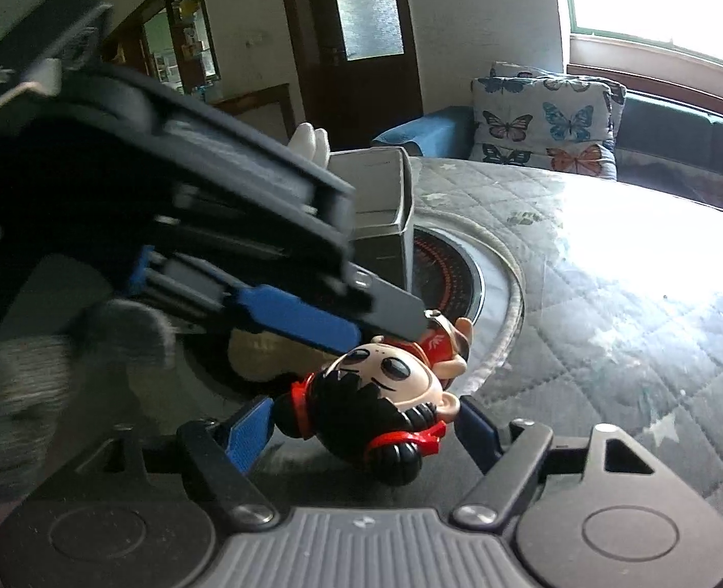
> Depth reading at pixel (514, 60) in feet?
Approximately 4.9 ft
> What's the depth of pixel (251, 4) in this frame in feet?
Approximately 6.6 ft
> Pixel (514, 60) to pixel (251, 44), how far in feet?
Approximately 5.9 ft
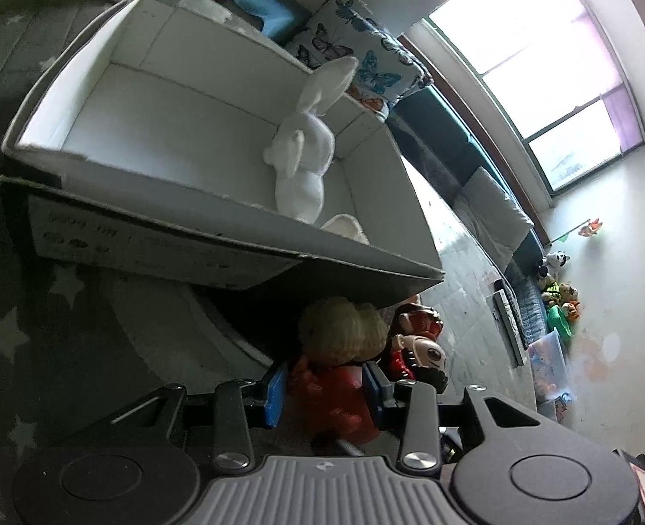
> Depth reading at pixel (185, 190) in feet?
Approximately 0.3 ft
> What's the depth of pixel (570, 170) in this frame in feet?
Approximately 7.6 ft
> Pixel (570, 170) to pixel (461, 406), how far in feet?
Approximately 11.1 ft
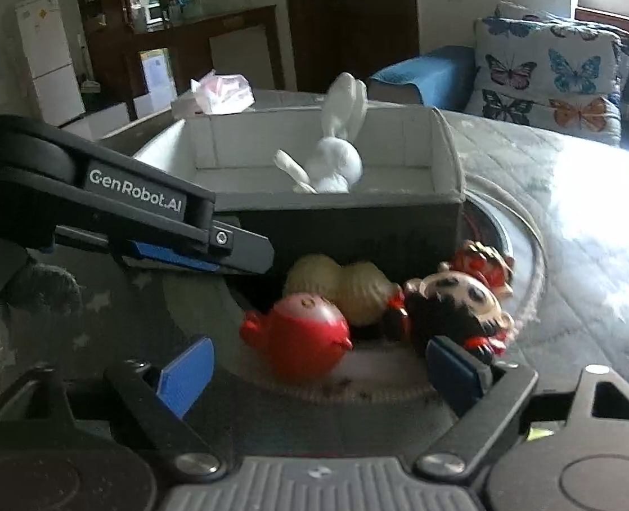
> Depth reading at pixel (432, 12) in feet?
Approximately 5.7 ft
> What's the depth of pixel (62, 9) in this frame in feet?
Approximately 10.8 ft
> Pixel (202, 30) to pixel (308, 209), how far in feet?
Approximately 7.5 ft
